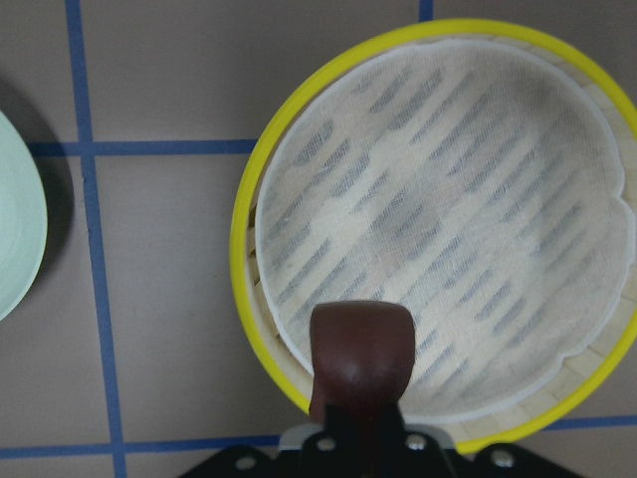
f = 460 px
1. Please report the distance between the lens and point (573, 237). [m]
0.266
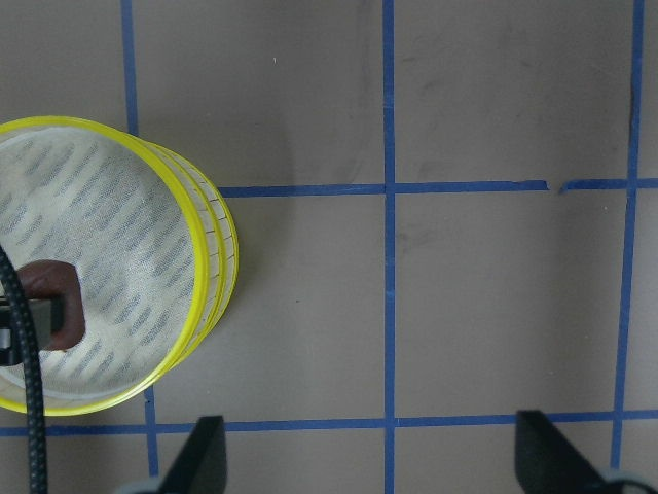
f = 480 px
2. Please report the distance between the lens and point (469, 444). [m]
0.493
